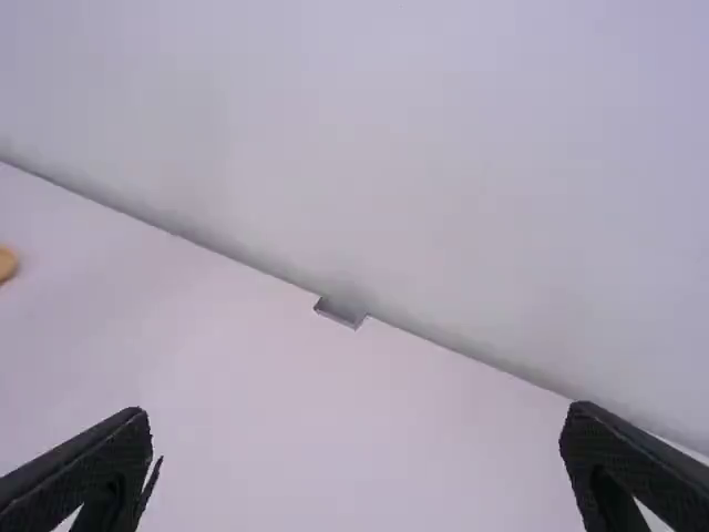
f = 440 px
Point [310, 132] and point [314, 120]: distance? I need it in mm. No need to be exact. Tell me briefly. roughly 15 mm
Between point [521, 430] and point [547, 55], how far is it? I need it in mm. No need to be exact. Tell me briefly. My estimate is 363 mm.
What depth does the camera see point [101, 140] at? I need it in mm. No need to be exact. Tell me briefly. About 639 mm from the camera.
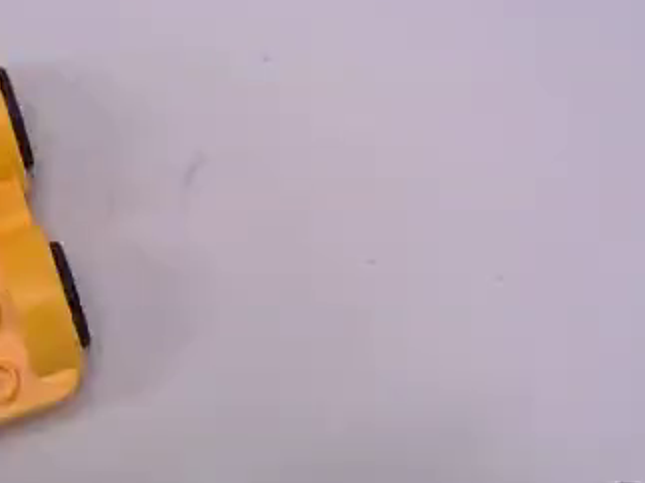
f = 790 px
Point [80, 26] and point [272, 52]: distance? I need it in mm. No need to be exact. Tell me briefly. roughly 55 mm
Between point [586, 116] and point [158, 290], how far is it? I need it in mm. No need to be exact. Tell me briefly. My estimate is 141 mm.
What depth does the camera see point [64, 124] at? I need it in mm. No need to be exact. Tell me briefly. About 206 mm from the camera.
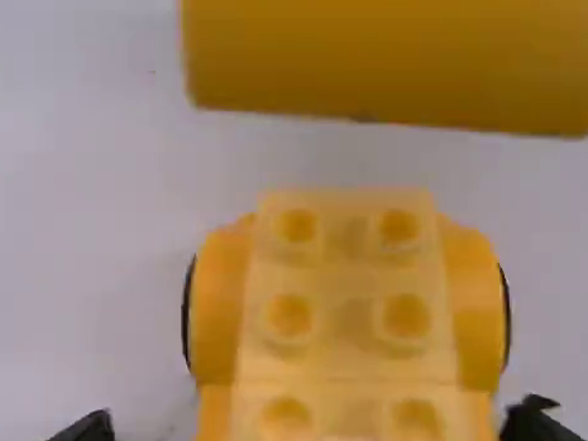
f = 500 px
Point [249, 431] and point [554, 335]: distance? I need it in mm. No need to be exact. Tell me briefly. roughly 81 mm
Between point [146, 159] and point [333, 125], how far is it? I need it in mm. No need to be exact. Tell me briefly. My estimate is 61 mm.
What depth does the camera see point [146, 159] at? I need it in mm. No need to be exact. Tell me briefly. About 158 mm from the camera.
